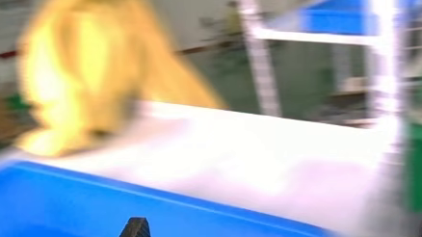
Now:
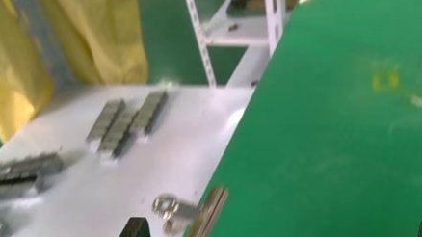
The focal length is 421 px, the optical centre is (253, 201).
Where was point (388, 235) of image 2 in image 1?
out of view
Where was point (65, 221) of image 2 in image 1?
out of view
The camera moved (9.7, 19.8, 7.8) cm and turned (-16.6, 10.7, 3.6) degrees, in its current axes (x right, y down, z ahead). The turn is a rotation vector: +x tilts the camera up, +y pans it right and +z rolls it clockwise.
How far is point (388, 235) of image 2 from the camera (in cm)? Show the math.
In image 1: out of view, so can't triangulate
Depth by eye: about 35.0 cm
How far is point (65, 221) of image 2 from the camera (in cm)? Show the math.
In image 1: out of view, so can't triangulate
Depth by eye: about 56.1 cm
